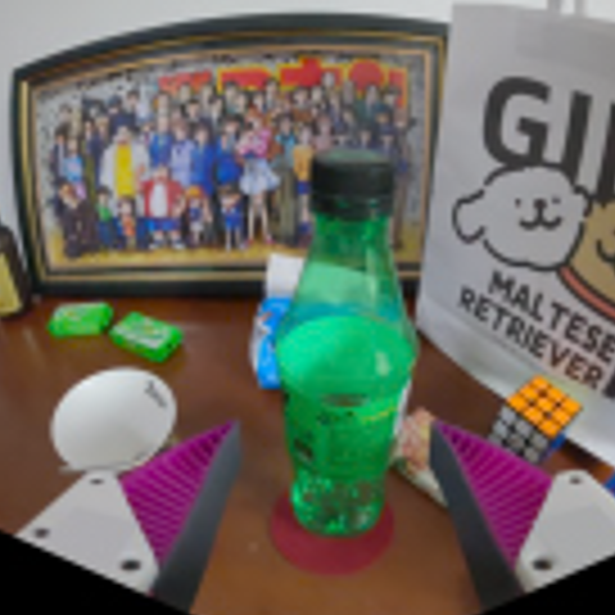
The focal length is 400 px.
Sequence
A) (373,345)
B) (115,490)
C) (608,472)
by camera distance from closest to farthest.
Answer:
(115,490) → (373,345) → (608,472)

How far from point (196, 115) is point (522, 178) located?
37.2 centimetres

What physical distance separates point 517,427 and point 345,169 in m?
0.260

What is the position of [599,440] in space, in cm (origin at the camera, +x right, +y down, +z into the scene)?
(25.5, 12.6, 26.4)

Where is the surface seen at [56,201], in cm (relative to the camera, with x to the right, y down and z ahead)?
(-36.4, -14.4, 46.9)

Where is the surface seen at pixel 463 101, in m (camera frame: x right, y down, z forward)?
(0.135, -0.179, 0.293)

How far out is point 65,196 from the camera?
46.6cm

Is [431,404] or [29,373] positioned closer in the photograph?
[431,404]

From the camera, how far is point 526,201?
0.911ft

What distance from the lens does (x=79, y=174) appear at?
45.5 centimetres

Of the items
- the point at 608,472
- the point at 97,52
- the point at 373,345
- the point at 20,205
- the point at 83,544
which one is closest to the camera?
the point at 83,544

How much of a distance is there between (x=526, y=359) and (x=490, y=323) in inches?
1.98

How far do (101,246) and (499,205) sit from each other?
0.493m

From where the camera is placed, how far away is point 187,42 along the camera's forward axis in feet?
1.243

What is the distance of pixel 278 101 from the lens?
42.5 centimetres

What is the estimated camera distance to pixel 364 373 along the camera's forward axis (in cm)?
15.1

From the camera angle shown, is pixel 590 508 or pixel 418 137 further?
pixel 418 137

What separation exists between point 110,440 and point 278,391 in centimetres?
17.0

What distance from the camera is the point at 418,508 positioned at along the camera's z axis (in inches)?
10.50

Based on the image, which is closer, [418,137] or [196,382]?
[196,382]

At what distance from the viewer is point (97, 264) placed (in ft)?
1.665

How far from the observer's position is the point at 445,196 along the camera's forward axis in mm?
348

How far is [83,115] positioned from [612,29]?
58.9 cm
